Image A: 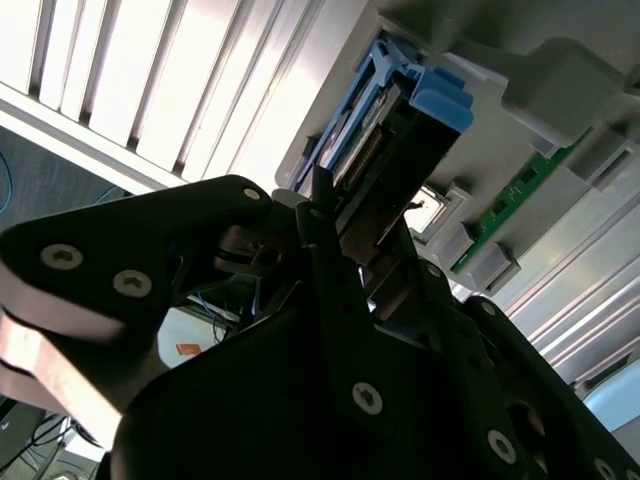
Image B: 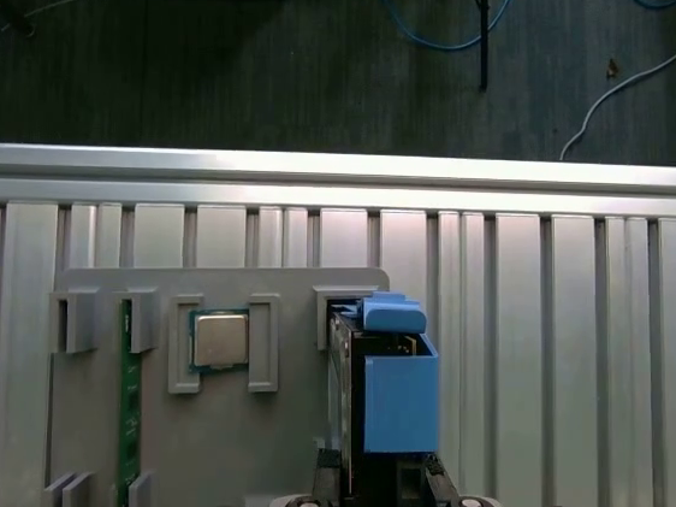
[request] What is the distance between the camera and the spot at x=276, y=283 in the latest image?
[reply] From where the picture was taken, the spot at x=276, y=283 in the latest image is about 30.1 centimeters away.
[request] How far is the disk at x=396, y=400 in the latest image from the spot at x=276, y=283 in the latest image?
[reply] Measured in 3D, the distance from the disk at x=396, y=400 in the latest image to the spot at x=276, y=283 in the latest image is 18.9 centimeters.
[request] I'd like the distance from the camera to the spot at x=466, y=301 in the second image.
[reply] The distance between the lens and the spot at x=466, y=301 in the second image is 31.5 centimeters.
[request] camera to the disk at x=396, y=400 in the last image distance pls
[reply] By my estimate, the disk at x=396, y=400 in the last image is 12.1 centimeters from the camera.
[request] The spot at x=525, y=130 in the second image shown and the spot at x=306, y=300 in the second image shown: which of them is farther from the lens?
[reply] Between the spot at x=525, y=130 in the second image shown and the spot at x=306, y=300 in the second image shown, the more distant from the lens is the spot at x=525, y=130 in the second image shown.
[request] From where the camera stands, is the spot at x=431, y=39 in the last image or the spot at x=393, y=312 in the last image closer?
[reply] In the depth comparison of the spot at x=431, y=39 in the last image and the spot at x=393, y=312 in the last image, the closer one is the spot at x=393, y=312 in the last image.
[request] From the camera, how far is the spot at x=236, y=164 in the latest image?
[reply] In camera coordinates, the spot at x=236, y=164 in the latest image has a depth of 31.3 centimeters.
